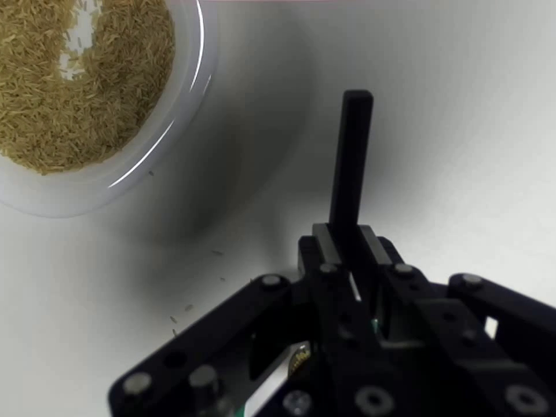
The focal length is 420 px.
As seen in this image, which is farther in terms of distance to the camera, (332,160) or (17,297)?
(17,297)

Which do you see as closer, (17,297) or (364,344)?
(364,344)

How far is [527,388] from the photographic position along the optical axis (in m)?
0.08

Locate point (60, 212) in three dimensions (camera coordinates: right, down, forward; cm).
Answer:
(-14.6, 0.3, 28.1)

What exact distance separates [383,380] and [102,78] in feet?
0.94

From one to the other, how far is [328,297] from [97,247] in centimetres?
25.3

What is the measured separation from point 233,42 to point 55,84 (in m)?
0.13

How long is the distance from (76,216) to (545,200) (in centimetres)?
33.4

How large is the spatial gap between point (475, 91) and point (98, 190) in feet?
0.86

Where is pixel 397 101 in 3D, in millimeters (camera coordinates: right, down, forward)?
(81, -72, 286)

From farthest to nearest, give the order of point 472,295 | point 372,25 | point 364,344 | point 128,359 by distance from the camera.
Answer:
point 128,359 > point 372,25 > point 472,295 > point 364,344

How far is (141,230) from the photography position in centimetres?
31.2

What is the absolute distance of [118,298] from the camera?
1.048 ft

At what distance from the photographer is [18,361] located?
13.10 inches

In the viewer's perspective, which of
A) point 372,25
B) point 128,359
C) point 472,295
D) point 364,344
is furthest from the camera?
point 128,359

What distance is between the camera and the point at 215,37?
0.29 metres

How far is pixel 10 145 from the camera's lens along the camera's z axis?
0.28 metres

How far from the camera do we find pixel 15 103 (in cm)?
29.0

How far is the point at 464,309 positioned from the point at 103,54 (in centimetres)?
28.3

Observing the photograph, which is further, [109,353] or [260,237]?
[109,353]

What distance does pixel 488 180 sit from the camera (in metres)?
0.29

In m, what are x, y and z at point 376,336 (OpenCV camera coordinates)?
(0.022, 0.028, 0.093)

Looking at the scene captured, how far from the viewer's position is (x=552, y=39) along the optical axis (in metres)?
0.27
